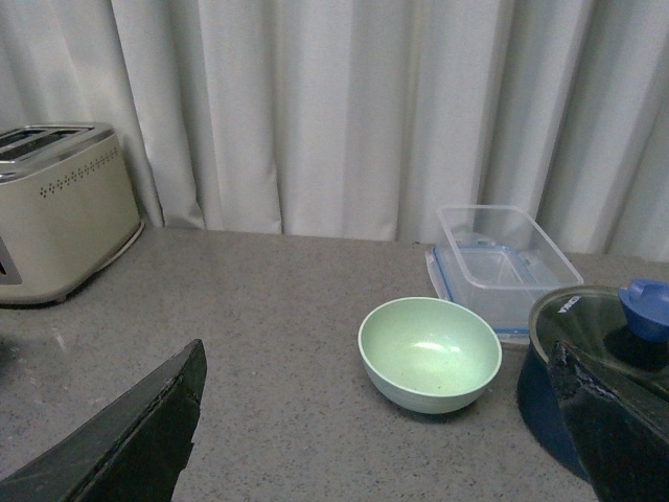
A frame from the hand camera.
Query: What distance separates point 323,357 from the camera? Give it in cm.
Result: Looks like 45.7 cm.
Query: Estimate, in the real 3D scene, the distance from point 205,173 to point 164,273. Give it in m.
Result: I'd say 0.178 m.
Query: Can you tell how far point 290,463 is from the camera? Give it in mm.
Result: Approximately 349 mm.
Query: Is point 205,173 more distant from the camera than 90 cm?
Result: no
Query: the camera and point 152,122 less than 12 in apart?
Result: no
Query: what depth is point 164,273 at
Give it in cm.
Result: Roughly 61.2 cm from the viewpoint.
